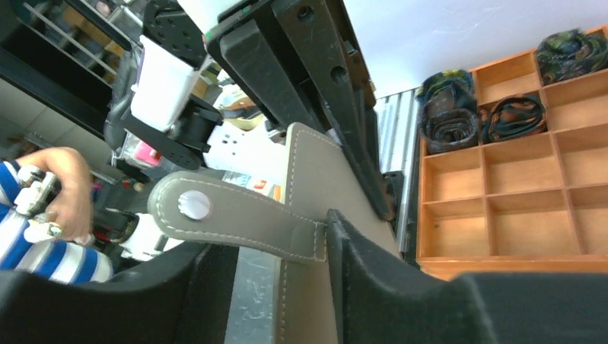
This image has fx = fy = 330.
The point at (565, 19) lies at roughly 19.8 inches from the camera.
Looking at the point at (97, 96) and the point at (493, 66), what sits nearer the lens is the point at (493, 66).
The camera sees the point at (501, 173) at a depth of 19.0 inches.
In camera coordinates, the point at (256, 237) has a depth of 4.3 inches.
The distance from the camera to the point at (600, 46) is 17.6 inches.
